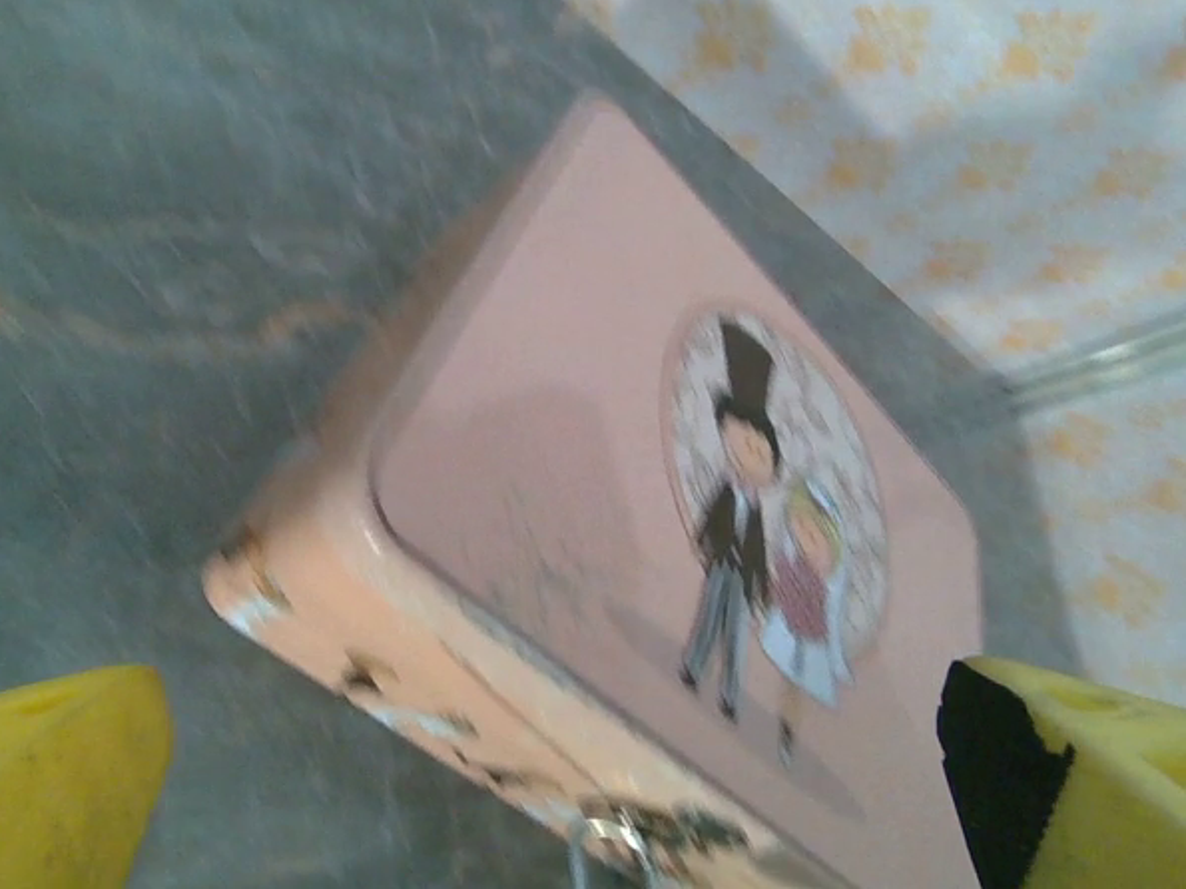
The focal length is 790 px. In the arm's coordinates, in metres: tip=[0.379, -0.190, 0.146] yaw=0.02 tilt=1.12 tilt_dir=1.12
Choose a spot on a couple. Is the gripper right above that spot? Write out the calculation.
Couple: pixel (808, 598)
Spot straight below the gripper: (166, 761)
Offset right in the picture ≈ 0.142 m
Offset up in the picture ≈ 0.045 m
Picture right, in the arm's axes = (cos(yaw), sin(yaw)) = (cos(0.02), sin(0.02)) = (1.000, 0.020)
Picture up, in the arm's axes = (-sin(yaw), cos(yaw)) = (-0.020, 1.000)
Move = offset right × picture right + offset up × picture up = 0.142 × (1.000, 0.020) + 0.045 × (-0.020, 1.000) = (0.141, 0.048) m
Target = tip + move = (0.379, -0.190) + (0.141, 0.048) = (0.520, -0.142) m
Distance to move = √(0.141² + 0.048²) = 0.149 m
Lined up (within 0.02 m)? 0.149 ≥ 0.02, so no
